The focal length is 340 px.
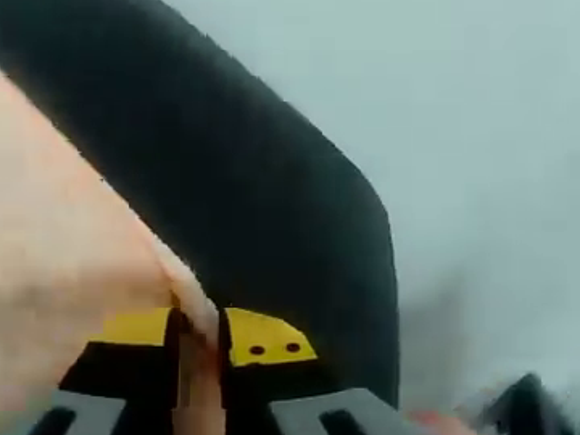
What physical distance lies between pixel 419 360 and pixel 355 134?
500 millimetres

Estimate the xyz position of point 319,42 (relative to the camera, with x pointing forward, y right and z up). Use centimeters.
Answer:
(34.1, 4.1, 19.0)

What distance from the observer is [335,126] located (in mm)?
396

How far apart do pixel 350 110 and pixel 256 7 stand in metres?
0.16

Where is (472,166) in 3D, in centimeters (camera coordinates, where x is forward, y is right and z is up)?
(38.8, 23.8, 5.1)

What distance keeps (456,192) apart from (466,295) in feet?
0.67

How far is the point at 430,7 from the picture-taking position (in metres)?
0.29

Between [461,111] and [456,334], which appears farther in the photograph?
[456,334]

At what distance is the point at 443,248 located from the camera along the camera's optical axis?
0.47 m

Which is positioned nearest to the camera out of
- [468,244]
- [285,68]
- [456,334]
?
[285,68]

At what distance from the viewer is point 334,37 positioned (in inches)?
13.20

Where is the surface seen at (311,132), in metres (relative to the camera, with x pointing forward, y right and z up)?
(0.382, 0.027, 0.096)

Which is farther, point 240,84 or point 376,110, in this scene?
point 376,110

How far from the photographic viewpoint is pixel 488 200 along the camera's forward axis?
1.336 feet

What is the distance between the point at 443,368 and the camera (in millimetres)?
633

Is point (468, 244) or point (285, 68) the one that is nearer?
point (285, 68)

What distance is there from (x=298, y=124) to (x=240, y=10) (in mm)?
149

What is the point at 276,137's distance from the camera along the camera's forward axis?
30.1 cm

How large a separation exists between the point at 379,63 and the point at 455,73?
3.66 inches

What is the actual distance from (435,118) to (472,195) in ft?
0.40

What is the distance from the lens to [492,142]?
0.36 metres

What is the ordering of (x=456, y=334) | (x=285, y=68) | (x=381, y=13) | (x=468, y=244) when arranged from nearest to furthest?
(x=381, y=13), (x=285, y=68), (x=468, y=244), (x=456, y=334)

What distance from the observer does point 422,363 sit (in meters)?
0.63
